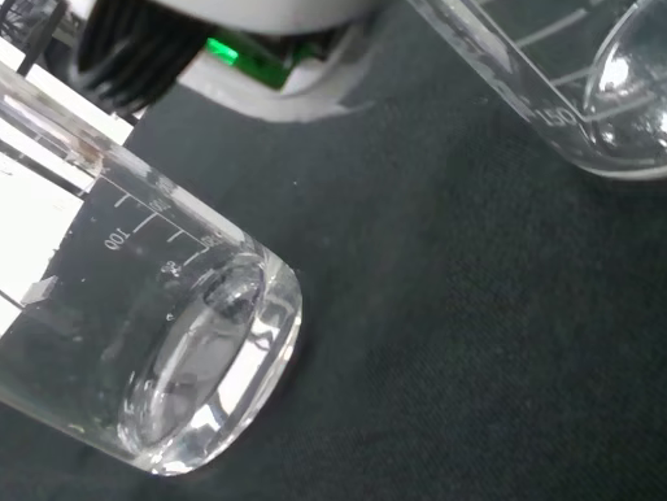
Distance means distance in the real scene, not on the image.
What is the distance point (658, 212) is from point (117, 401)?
12.5 cm

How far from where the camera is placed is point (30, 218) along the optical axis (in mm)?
169

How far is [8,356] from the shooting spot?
0.17 metres

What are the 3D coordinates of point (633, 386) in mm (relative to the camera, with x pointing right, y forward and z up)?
(43, 113, -20)

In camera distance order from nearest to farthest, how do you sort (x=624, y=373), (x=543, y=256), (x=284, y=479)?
1. (x=624, y=373)
2. (x=543, y=256)
3. (x=284, y=479)

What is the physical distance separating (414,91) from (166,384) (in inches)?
4.34

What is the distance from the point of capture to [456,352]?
147mm

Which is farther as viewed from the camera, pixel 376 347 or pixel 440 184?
pixel 440 184

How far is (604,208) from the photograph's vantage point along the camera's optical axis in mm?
140

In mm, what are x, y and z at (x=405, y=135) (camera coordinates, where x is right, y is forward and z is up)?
(20, 220, 32)

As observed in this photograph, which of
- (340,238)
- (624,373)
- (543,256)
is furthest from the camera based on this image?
(340,238)

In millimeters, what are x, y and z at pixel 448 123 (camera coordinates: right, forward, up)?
(30, 205, 33)

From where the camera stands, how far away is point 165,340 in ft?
0.62

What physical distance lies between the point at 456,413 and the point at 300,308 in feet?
0.24

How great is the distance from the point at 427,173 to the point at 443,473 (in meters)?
0.09

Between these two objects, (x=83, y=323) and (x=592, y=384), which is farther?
(x=83, y=323)

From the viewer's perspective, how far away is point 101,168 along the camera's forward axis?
0.18m

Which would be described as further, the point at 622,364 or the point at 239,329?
the point at 239,329

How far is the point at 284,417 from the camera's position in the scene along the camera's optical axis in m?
0.18

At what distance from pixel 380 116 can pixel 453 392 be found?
0.12 meters

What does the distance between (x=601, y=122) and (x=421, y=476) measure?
0.218 feet

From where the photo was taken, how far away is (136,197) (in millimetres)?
184

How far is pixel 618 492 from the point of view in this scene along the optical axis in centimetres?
10.5
